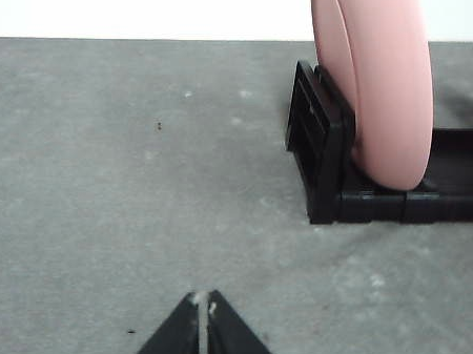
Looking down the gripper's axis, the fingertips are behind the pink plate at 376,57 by 16.1 centimeters.
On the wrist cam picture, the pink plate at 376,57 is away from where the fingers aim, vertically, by 4.9 centimeters up.
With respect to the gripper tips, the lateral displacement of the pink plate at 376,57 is 9.2 centimeters right.
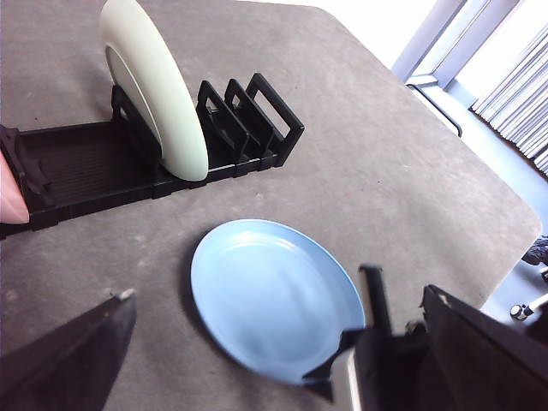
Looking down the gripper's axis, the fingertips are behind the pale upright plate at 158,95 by 24.1 centimeters.
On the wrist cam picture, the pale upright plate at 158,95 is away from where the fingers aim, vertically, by 4.3 centimeters up.
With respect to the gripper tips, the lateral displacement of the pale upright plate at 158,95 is 10.5 centimeters left.
